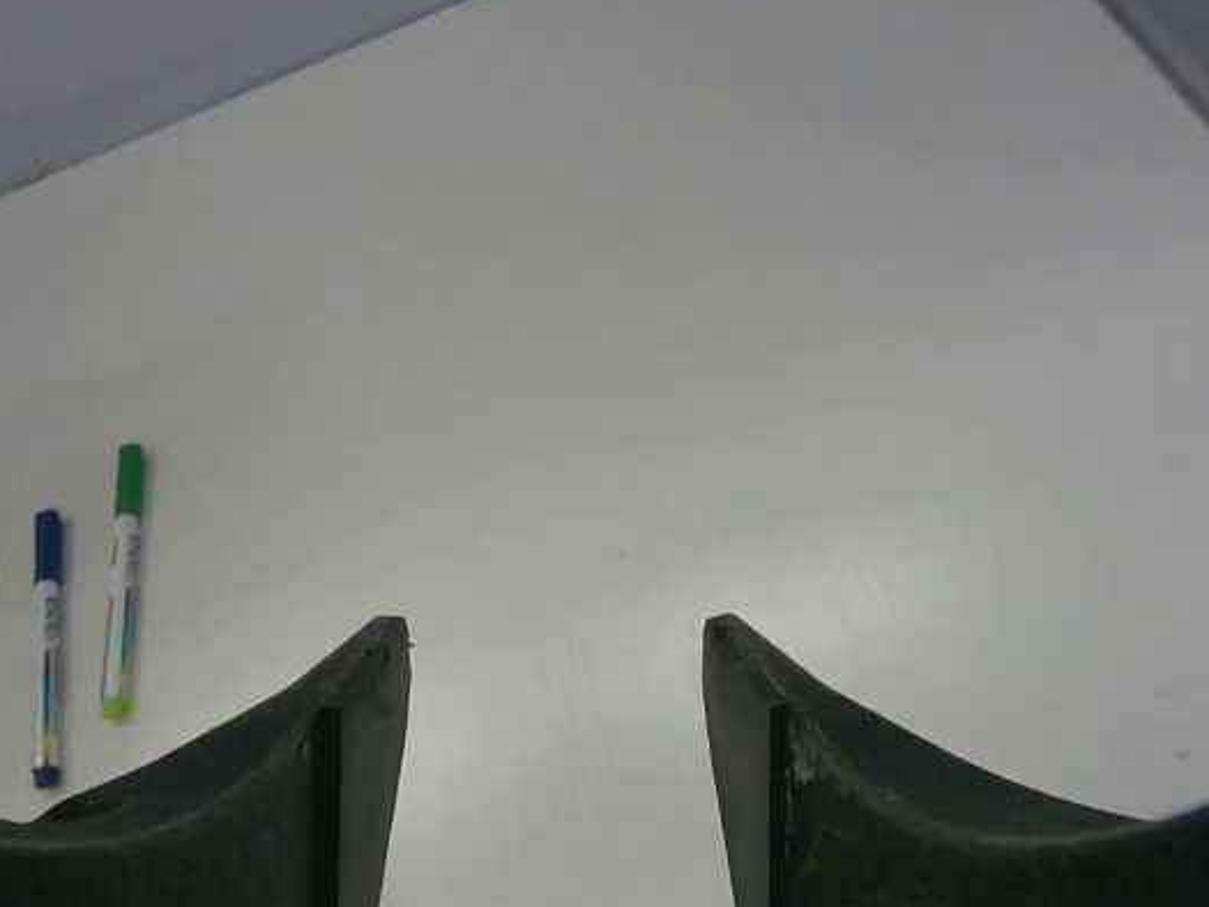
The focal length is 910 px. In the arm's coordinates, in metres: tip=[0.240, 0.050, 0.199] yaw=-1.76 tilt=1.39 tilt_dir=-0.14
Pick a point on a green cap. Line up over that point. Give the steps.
Green cap: at (134, 459)
Where the gripper would land: (706, 836)
Error right in the image ≈ -0.270 m
Error up in the image ≈ 0.194 m
Image right, in the arm's axes = (cos(yaw), sin(yaw)) = (cos(-1.76), sin(-1.76)) = (-0.188, -0.982)
Image up, in the arm's axes = (-sin(yaw), cos(yaw)) = (0.982, -0.188)
Move = error right × image right + error up × image up = -0.270 × (-0.188, -0.982) + 0.194 × (0.982, -0.188) = (0.241, 0.229) m
Target = tip + move = (0.240, 0.050) + (0.241, 0.229) = (0.481, 0.279) m
Length of the move = √(0.241² + 0.229²) = 0.332 m
Lined up before moving (within 0.02 m)? 0.332 ≥ 0.02, so no
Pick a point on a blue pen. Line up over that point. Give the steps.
Blue pen: at (47, 526)
Where the gripper would land: (706, 836)
Error right in the image ≈ -0.312 m
Error up in the image ≈ 0.160 m
Image right, in the arm's axes = (cos(yaw), sin(yaw)) = (cos(-1.76), sin(-1.76)) = (-0.188, -0.982)
Image up, in the arm's axes = (-sin(yaw), cos(yaw)) = (0.982, -0.188)
Move = error right × image right + error up × image up = -0.312 × (-0.188, -0.982) + 0.160 × (0.982, -0.188) = (0.216, 0.276) m
Target = tip + move = (0.240, 0.050) + (0.216, 0.276) = (0.456, 0.326) m
Length of the move = √(0.216² + 0.276²) = 0.350 m
Lined up before moving (within 0.02 m)? 0.350 ≥ 0.02, so no
